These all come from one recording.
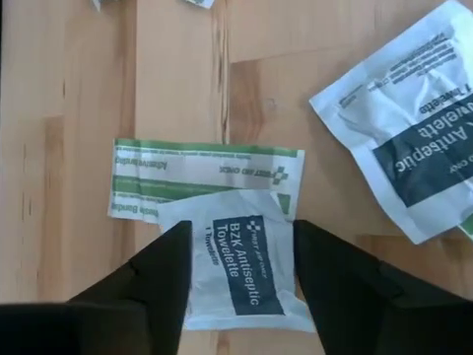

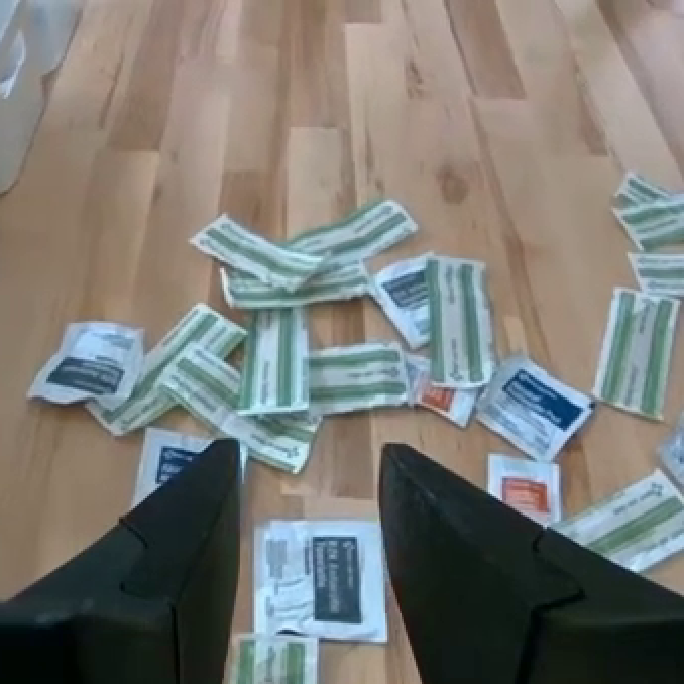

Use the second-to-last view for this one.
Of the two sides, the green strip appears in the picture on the left.
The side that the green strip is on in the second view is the right.
